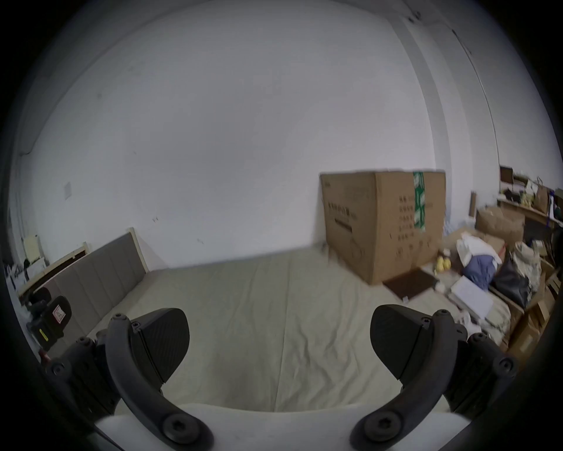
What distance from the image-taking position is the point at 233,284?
2.789 feet

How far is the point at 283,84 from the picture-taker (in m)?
0.908

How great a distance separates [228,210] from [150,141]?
0.825m

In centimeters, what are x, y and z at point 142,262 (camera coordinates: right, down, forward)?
(-115.1, 30.2, 104.3)

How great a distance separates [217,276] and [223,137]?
35.38 inches

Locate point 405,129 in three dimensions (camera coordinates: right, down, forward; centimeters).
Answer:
(115.9, -90.4, 110.3)

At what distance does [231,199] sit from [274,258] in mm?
491

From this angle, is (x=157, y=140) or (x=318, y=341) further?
(x=157, y=140)

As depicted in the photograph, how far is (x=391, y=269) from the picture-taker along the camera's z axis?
25.67 inches

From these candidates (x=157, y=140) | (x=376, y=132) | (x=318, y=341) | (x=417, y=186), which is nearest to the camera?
(x=318, y=341)

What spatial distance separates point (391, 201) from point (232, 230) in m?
0.972

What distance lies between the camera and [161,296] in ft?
2.473

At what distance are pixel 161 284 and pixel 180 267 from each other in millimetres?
243

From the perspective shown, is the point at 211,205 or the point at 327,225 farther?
the point at 327,225

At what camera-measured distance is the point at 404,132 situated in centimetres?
110.9

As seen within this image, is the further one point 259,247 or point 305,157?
point 259,247

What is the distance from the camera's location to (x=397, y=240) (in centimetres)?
61.3

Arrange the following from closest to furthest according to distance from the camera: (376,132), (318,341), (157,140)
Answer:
(318,341) → (157,140) → (376,132)

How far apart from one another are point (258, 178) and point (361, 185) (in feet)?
2.200

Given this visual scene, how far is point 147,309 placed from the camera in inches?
24.69

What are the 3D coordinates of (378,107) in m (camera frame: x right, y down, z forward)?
(0.825, -1.002, 1.024)

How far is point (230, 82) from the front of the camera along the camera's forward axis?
85.3 cm

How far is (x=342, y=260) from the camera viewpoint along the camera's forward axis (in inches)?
36.96
